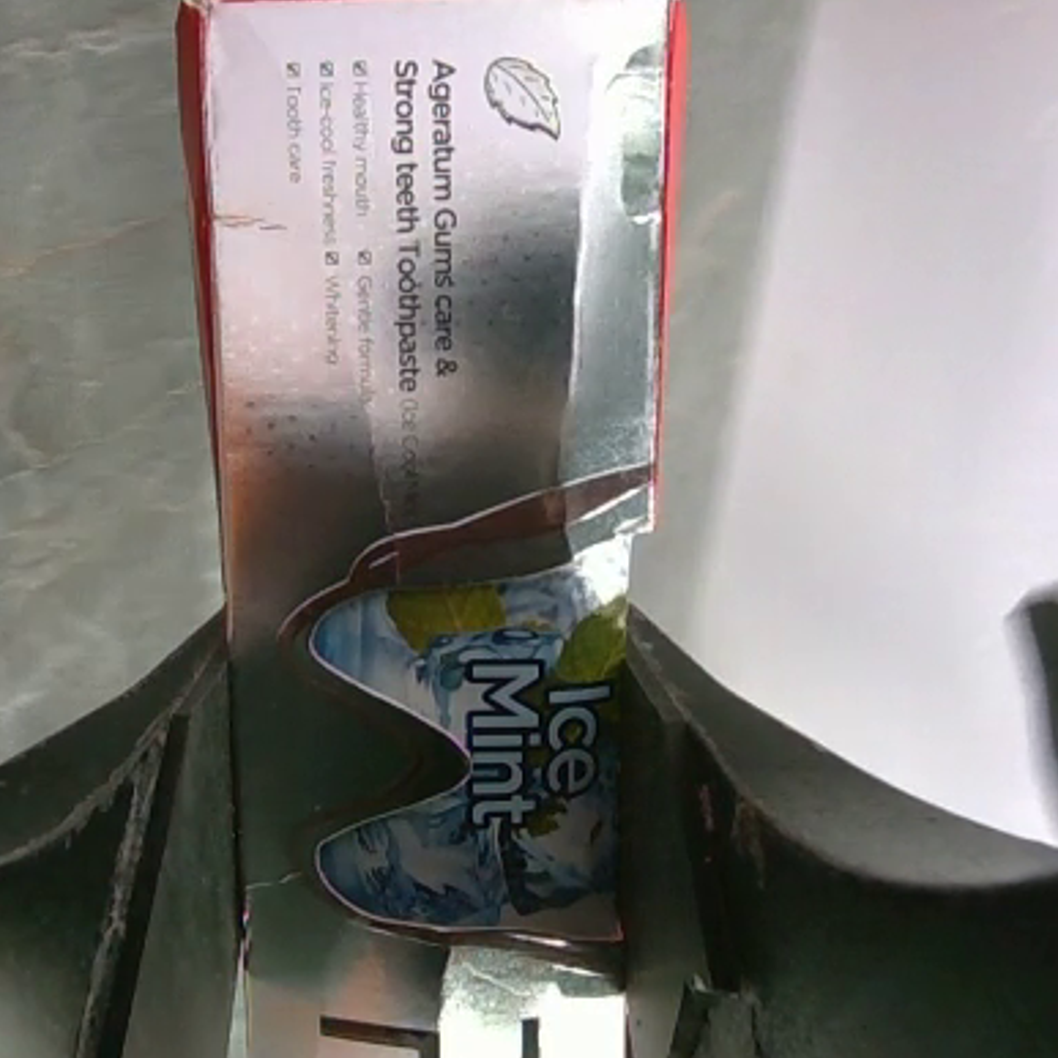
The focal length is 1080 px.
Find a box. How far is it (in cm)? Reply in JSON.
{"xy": [433, 91], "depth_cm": 10.2}
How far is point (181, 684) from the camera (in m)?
0.109
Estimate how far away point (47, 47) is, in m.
0.169
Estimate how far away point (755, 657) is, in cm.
75.1
